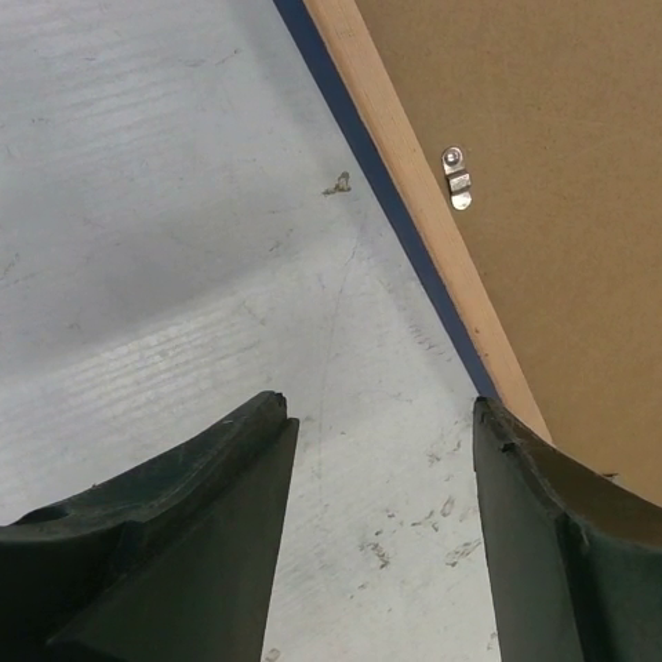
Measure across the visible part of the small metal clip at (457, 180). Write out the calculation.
True size ≈ 2.3 cm
Edges: (450, 146), (464, 208)
Apparent size = √((464 − 450)² + (208 − 146)²) = 64 px
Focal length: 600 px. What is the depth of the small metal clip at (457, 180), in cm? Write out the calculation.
Distance from the camera = focal length × true size / apparent size = 600 × 2.3 / 64 = 21.6 cm
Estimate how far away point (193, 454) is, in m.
0.100
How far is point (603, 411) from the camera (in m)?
0.301
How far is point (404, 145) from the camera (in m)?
0.192
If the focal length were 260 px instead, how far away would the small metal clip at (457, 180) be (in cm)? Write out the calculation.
Distance from the camera = focal length × true size / apparent size = 260 × 2.3 / 64 = 9.3 cm
